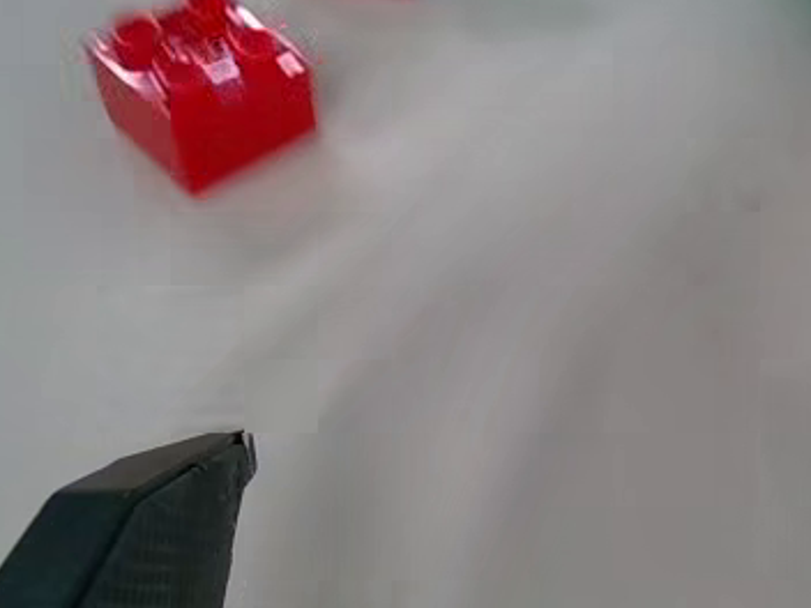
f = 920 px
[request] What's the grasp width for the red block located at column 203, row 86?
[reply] Around 3.8cm across.
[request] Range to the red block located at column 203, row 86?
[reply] 17.7cm.
